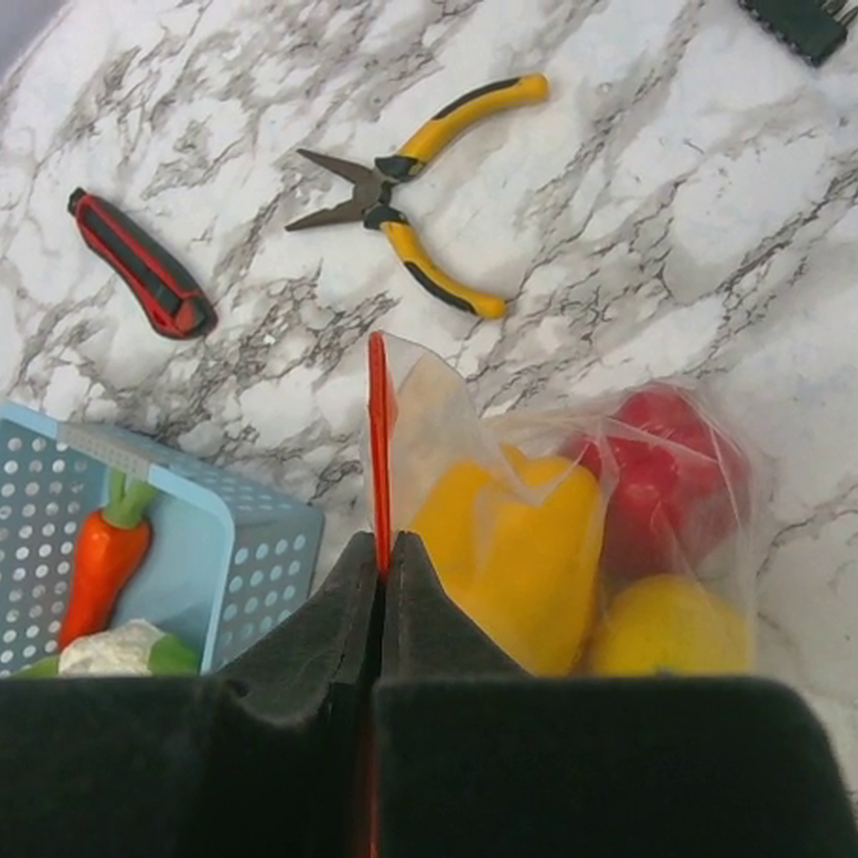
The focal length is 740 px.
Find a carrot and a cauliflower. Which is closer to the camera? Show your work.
Carrot: pixel (106, 563), depth ≈ 47.0 cm
Cauliflower: pixel (115, 648), depth ≈ 42.5 cm
Depths: 42.5 < 47.0
Answer: cauliflower
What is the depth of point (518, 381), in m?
0.362
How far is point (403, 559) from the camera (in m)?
0.130
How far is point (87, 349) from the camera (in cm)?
52.6
